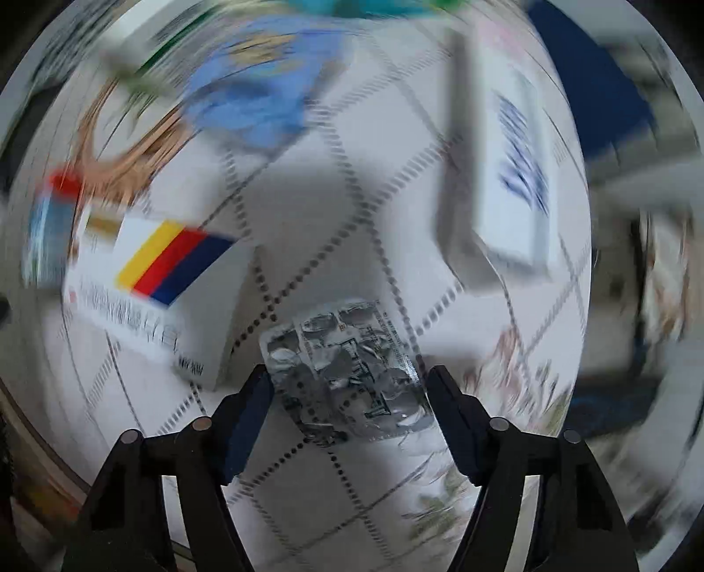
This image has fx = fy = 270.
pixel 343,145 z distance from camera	4.7 inches
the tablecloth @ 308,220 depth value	4.7 inches
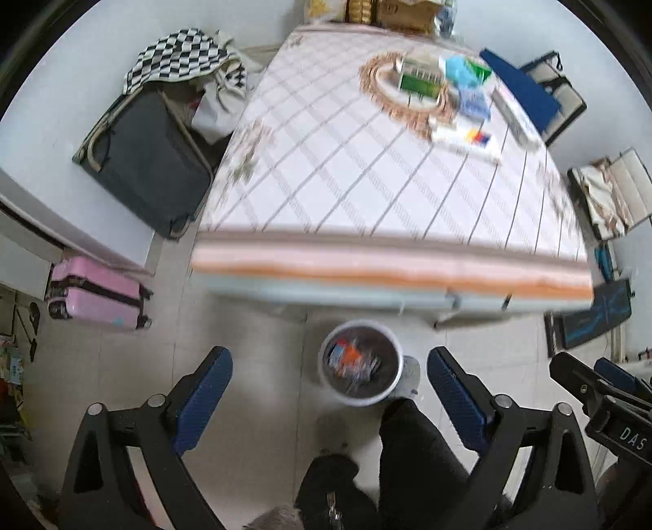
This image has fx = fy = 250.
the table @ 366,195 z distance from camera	12.2 inches
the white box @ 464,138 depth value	13.4 inches
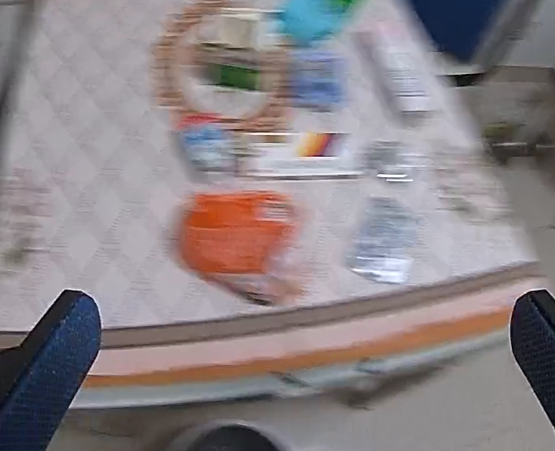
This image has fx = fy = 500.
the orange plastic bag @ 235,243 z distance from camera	20.3 inches
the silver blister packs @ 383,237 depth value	23.6 inches
